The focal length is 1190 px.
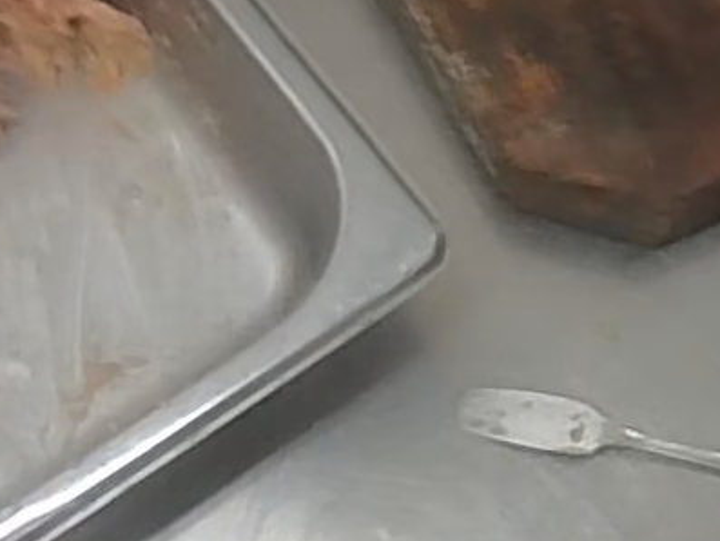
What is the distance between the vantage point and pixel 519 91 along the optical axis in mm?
391

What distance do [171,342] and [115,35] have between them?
0.373 feet

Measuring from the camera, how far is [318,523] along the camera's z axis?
1.231ft

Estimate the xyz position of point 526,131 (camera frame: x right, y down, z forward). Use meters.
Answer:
(0.054, -0.045, 0.387)

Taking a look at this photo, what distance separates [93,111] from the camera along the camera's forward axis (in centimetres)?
43.6

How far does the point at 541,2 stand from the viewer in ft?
1.314

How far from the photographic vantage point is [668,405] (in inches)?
15.84

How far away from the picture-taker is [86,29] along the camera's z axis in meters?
0.432

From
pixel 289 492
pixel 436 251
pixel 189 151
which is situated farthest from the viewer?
pixel 189 151

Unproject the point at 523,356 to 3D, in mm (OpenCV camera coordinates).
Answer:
(55, 29, 394)

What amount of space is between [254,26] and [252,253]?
0.078 m

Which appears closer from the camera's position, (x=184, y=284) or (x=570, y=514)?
(x=570, y=514)

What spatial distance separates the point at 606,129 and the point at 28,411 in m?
0.210

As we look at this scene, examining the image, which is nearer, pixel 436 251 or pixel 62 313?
pixel 436 251

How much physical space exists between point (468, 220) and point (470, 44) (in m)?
0.059

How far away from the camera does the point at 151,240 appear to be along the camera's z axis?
0.416m

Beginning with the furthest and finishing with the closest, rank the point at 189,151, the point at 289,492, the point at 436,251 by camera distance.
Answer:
1. the point at 189,151
2. the point at 289,492
3. the point at 436,251

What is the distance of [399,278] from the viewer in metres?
0.339

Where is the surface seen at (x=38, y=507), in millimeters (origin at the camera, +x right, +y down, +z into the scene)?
(-86, 64, 320)

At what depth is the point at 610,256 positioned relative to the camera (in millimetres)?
407

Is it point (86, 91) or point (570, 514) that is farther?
point (86, 91)

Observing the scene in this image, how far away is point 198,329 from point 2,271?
7.2 centimetres

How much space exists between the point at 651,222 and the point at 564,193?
0.097 ft
